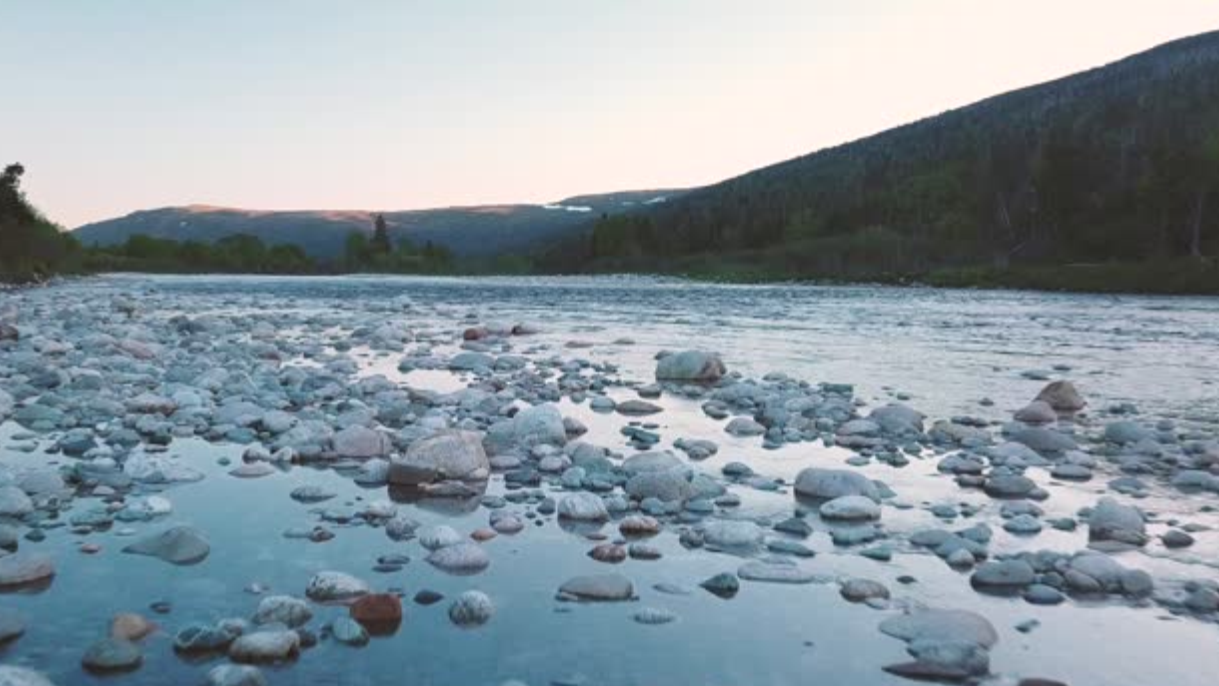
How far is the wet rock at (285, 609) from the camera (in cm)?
324.2
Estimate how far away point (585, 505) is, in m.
4.74
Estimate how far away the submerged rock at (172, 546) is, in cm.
402.0
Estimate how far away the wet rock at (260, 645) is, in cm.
294.7
